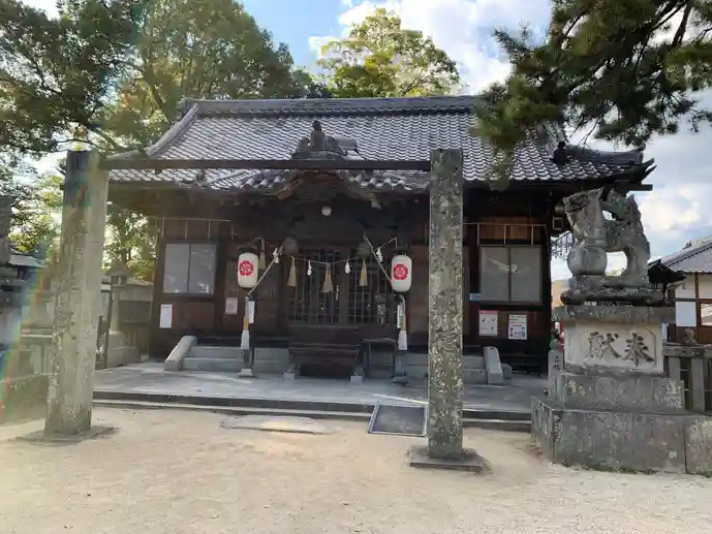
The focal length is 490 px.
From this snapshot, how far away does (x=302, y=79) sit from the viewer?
2457 cm

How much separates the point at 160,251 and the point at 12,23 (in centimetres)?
1214

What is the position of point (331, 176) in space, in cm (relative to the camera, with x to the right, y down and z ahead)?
(-55, -204, 1107)

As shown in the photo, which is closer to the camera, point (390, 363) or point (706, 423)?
point (706, 423)

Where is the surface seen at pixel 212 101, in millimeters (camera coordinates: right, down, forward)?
(-5156, -5936, 17749)

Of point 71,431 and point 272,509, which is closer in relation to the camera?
point 272,509

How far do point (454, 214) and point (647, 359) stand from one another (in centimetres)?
278

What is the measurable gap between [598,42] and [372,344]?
25.3 feet

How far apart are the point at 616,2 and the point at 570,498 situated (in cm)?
472

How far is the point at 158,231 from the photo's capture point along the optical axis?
13.6 m

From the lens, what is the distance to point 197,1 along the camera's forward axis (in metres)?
21.0

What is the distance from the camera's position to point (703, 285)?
2249 cm

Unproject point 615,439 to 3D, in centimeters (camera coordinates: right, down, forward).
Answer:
(279, 186, 534)

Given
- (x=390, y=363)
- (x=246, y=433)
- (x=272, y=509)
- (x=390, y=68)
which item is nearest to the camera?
(x=272, y=509)

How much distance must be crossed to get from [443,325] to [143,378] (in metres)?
7.41

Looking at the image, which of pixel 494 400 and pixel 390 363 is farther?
pixel 390 363

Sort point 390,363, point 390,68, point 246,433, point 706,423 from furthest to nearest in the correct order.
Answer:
point 390,68, point 390,363, point 246,433, point 706,423

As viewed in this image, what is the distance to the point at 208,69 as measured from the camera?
2198 cm

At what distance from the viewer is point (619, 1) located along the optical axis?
4863 millimetres

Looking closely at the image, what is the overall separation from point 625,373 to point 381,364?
6.56m

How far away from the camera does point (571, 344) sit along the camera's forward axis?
5930 mm

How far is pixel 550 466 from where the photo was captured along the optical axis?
538cm

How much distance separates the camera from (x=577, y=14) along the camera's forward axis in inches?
221
